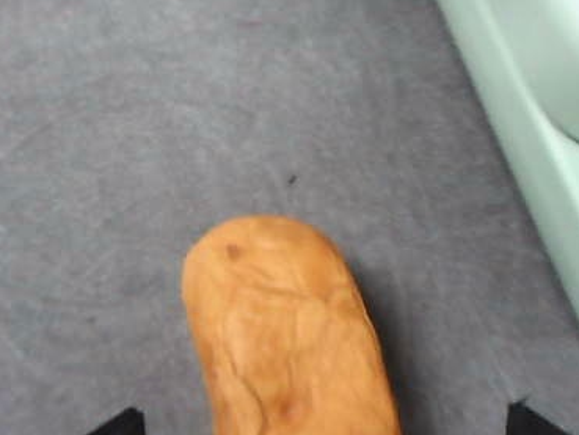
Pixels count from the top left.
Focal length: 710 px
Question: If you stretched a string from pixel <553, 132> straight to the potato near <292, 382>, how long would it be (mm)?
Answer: Around 99 millimeters.

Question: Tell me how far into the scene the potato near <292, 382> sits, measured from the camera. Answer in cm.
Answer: Around 17.3 centimeters.

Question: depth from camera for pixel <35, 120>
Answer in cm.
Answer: Around 26.1 centimeters.

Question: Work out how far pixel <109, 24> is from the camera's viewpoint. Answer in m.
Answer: Around 0.279 meters.

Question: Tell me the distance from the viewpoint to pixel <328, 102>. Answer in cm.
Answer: Around 26.4 centimeters.

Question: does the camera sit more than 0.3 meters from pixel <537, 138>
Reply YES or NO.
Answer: NO.

